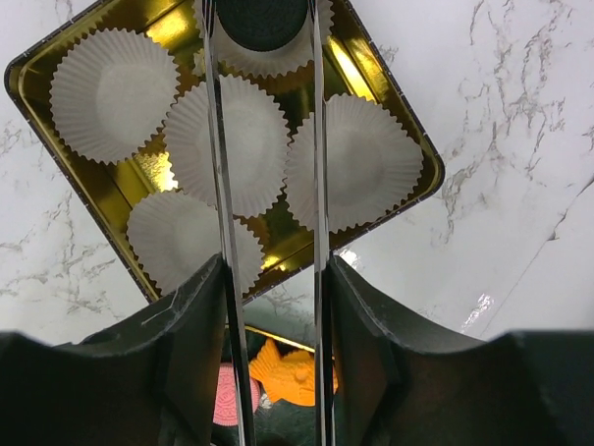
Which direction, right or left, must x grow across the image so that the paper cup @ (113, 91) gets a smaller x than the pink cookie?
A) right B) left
A
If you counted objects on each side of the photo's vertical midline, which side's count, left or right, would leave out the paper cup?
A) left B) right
B
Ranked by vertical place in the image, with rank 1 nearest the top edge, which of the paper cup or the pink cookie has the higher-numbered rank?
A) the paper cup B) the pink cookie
B
